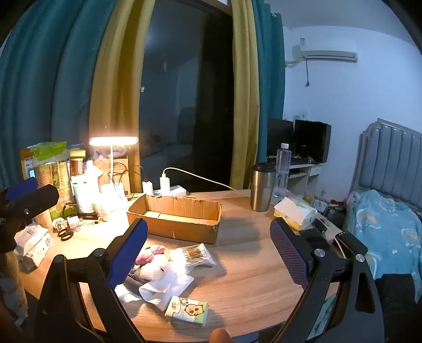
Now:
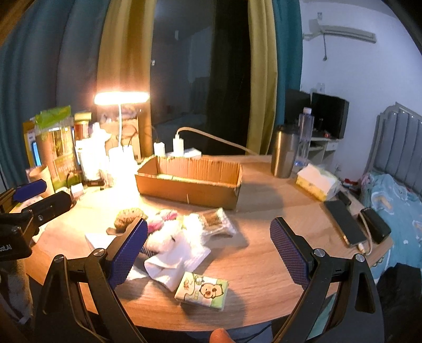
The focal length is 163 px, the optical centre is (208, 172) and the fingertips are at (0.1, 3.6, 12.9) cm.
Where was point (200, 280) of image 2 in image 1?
[185, 302]
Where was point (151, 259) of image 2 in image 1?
[144, 285]
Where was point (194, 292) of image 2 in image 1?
[180, 311]
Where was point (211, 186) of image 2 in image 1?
[193, 224]
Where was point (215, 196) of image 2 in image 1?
[197, 233]
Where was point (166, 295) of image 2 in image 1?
[158, 314]
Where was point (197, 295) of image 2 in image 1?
[182, 313]
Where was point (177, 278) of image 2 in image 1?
[166, 301]
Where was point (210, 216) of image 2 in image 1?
[192, 250]
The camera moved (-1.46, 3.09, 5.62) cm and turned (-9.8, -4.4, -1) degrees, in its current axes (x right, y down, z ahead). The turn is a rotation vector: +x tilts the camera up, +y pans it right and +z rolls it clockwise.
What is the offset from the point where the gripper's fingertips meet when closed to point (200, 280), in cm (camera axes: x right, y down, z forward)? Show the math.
Same point in image 1: (185, 302)
Lens distortion: too large to triangulate
Depth by eye ≈ 18.7 cm
Right of the camera ≈ -1.2 cm
Down from the camera ≈ 14.8 cm
Offset = (right, down, depth) − fingertips = (-1.2, 14.8, 18.7) − (0.1, 3.6, 12.9) = (-1.3, 11.2, 5.8) cm
Between the fingers? no
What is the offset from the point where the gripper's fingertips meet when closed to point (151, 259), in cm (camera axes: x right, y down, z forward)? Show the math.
Same point in image 1: (144, 285)
Lens distortion: too large to triangulate
Depth by eye ≈ 21.5 cm
Right of the camera ≈ -8.9 cm
Down from the camera ≈ 13.5 cm
Offset = (right, down, depth) − fingertips = (-8.9, 13.5, 21.5) − (0.1, 3.6, 12.9) = (-9.0, 9.9, 8.6) cm
Between the fingers? no
